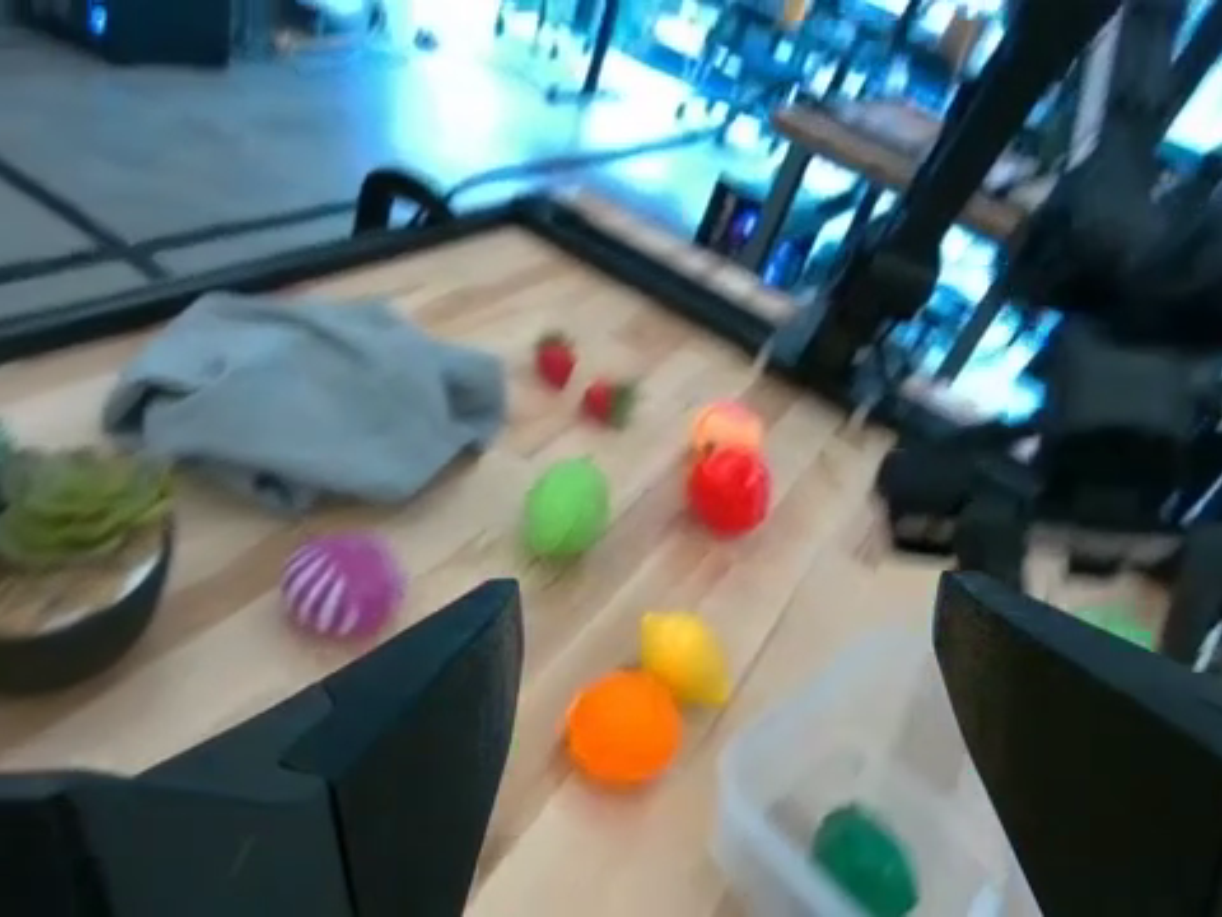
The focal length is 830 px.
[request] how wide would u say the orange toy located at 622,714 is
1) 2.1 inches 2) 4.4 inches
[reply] 1) 2.1 inches
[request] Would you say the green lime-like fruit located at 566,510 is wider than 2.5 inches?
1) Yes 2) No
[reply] 2) No
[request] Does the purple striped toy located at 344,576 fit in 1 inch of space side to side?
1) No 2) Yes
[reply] 1) No
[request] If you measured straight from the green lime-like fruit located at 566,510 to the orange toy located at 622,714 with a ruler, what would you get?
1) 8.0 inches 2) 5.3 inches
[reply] 2) 5.3 inches
